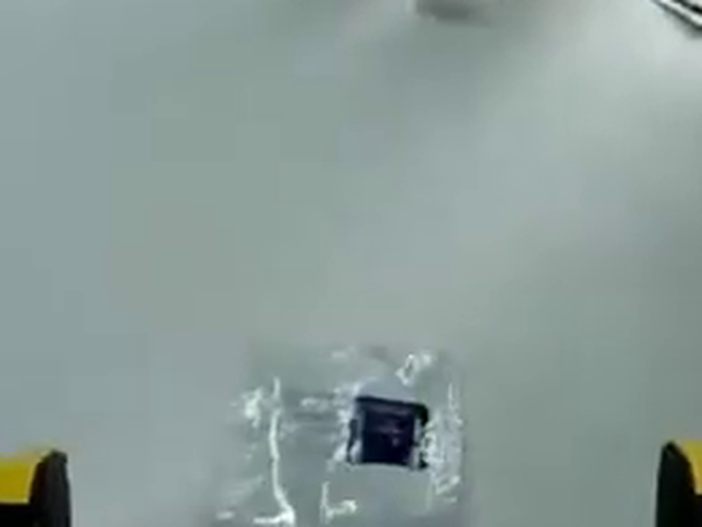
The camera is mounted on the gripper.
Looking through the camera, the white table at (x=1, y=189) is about 22.8 cm away.
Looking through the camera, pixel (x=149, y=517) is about 14.0 cm away.
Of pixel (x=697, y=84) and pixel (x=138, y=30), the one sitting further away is pixel (x=138, y=30).
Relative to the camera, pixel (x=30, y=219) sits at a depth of 21.6 cm.
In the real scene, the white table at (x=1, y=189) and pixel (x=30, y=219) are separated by 3.3 cm, point to point.
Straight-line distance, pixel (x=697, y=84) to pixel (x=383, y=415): 25.4 cm.
